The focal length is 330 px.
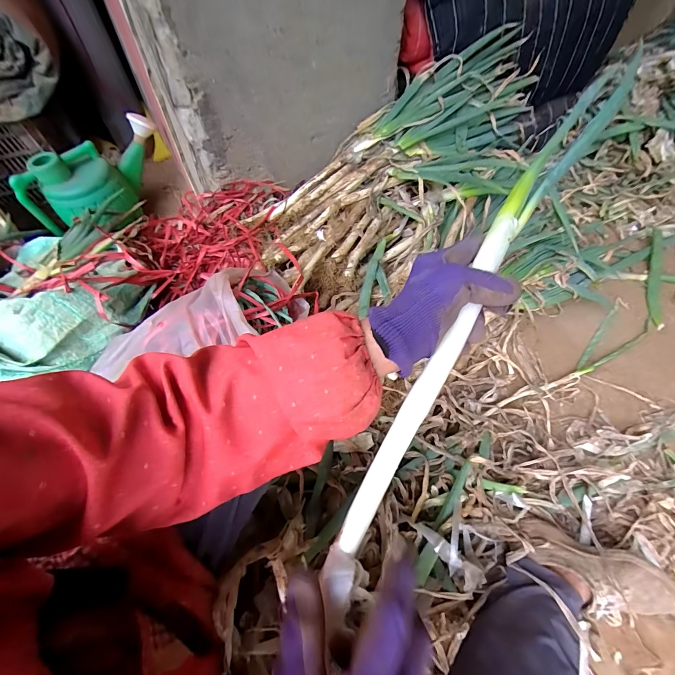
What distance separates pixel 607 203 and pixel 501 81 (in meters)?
0.513

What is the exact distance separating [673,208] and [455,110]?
74.3 centimetres

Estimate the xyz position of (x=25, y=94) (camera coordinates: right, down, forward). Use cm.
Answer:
(-87.6, -68.4, 92.2)

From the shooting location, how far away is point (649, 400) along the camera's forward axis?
2.441 ft

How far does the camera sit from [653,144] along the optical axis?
3.291ft

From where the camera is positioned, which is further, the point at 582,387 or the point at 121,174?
the point at 121,174

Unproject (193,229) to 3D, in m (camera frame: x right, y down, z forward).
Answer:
(-0.438, -0.331, 1.001)

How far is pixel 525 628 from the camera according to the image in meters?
0.434

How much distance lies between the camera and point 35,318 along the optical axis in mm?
665

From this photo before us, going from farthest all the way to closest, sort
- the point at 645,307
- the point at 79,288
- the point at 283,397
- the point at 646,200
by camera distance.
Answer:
1. the point at 646,200
2. the point at 645,307
3. the point at 79,288
4. the point at 283,397

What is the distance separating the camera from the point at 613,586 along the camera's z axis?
19.69 inches

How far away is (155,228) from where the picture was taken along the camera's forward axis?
1053mm

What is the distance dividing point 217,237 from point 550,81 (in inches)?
44.38

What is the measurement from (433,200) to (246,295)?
502mm

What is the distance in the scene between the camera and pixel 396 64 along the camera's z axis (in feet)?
2.867

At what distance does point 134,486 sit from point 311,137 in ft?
3.238

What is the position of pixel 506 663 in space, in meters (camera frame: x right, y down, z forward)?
(0.203, 0.392, 0.395)

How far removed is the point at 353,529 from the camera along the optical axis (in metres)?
0.256

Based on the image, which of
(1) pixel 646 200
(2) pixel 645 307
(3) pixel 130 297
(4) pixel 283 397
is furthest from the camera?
(1) pixel 646 200

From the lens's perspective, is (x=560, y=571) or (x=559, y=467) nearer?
(x=560, y=571)

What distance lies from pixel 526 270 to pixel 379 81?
0.624 meters

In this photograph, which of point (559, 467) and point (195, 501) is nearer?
point (195, 501)

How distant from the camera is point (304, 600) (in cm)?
20.3
